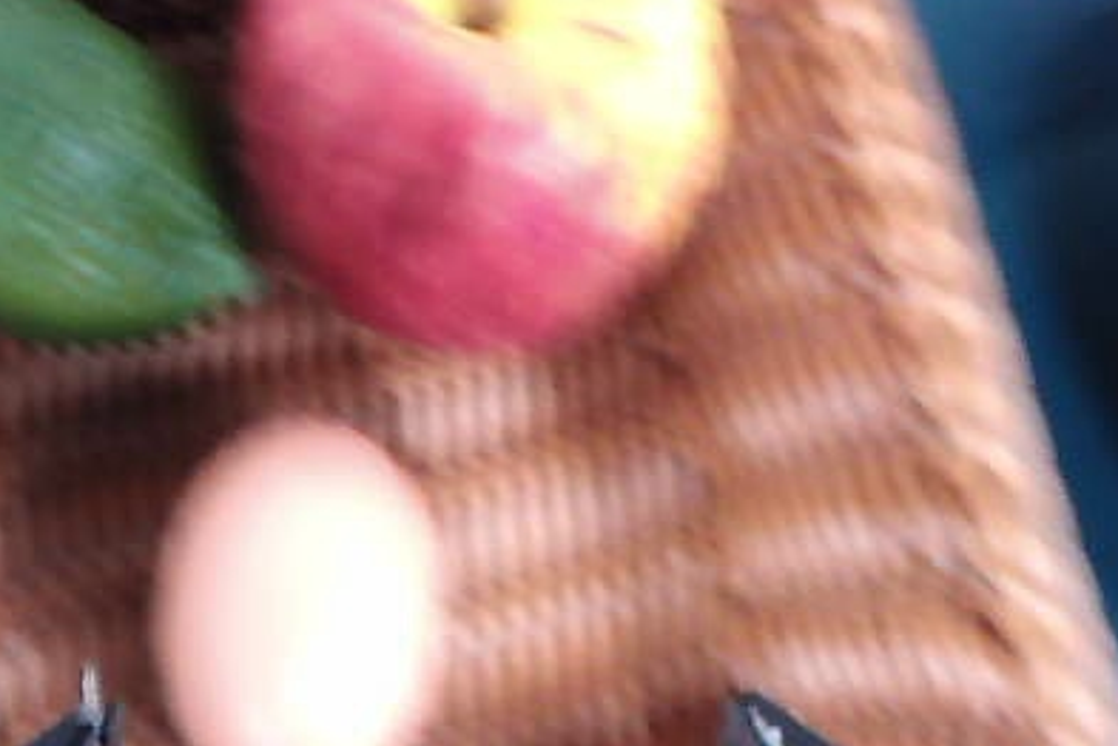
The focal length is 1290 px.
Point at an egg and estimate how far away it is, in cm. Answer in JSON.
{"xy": [294, 607], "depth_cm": 18.9}
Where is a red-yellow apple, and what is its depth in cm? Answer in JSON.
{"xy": [485, 46], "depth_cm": 17.0}
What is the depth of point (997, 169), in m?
0.258
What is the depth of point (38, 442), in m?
0.229
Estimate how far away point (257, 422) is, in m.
0.233
